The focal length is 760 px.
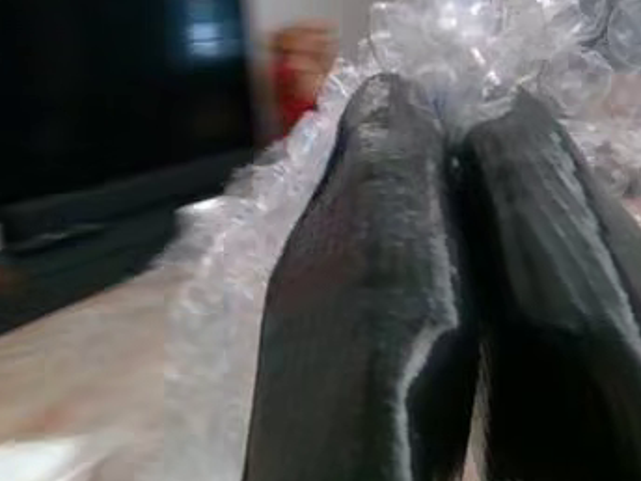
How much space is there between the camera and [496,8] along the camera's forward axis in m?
0.093

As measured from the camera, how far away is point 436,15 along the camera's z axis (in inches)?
3.67

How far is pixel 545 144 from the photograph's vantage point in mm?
73

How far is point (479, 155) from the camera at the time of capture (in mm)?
75

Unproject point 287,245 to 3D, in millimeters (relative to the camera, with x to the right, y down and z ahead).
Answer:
(-3, 0, 70)

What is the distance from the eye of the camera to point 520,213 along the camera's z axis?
66mm

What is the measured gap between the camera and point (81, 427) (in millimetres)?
461

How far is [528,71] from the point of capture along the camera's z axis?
9.3 centimetres

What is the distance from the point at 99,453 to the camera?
1.309 feet

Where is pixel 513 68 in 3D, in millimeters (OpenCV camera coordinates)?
(24, -22, 92)

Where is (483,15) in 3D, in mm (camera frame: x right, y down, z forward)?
(21, -28, 93)

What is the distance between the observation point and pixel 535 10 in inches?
3.71

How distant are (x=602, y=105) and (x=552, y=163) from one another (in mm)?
34
